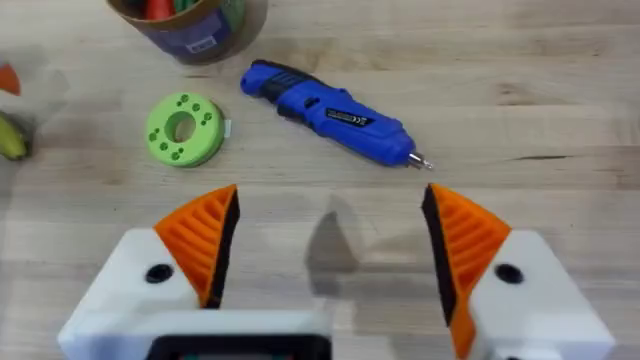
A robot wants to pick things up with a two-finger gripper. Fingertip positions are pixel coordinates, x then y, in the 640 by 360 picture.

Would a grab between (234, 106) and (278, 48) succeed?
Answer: No

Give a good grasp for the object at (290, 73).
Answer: [[314, 146], [352, 85]]

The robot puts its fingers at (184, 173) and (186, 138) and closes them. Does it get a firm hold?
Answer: Yes

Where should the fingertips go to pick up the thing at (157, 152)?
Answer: [[186, 133], [227, 101]]

